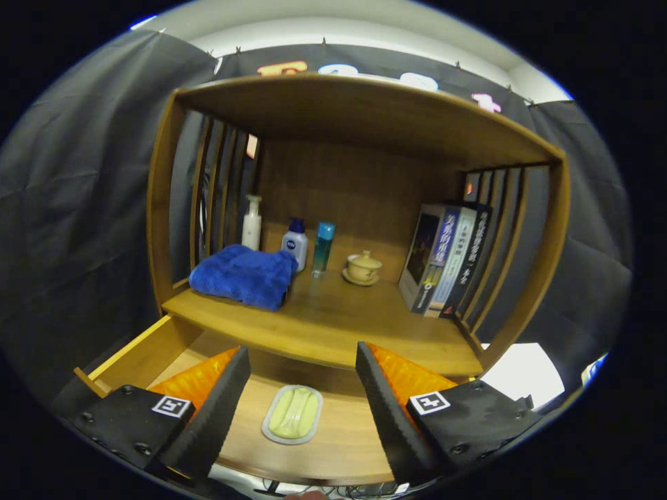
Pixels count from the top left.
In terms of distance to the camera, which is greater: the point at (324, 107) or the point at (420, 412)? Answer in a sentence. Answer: Of the point at (324, 107) and the point at (420, 412), the more remote from the camera is the point at (324, 107).
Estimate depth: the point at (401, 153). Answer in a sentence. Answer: In this image, the depth of the point at (401, 153) is roughly 19.7 in.
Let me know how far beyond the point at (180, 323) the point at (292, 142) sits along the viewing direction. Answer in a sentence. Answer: Behind the point at (180, 323), at a greater camera distance, sits the point at (292, 142), by 8.8 in.
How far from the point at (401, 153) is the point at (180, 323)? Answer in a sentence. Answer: The real-world distance between the point at (180, 323) and the point at (401, 153) is approximately 25.0 in.
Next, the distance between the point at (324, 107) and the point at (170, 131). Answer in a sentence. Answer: The segment joining the point at (324, 107) and the point at (170, 131) has a length of 9.2 in.
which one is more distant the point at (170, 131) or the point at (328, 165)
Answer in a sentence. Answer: Between the point at (170, 131) and the point at (328, 165), the greater distance from the camera belongs to the point at (328, 165).
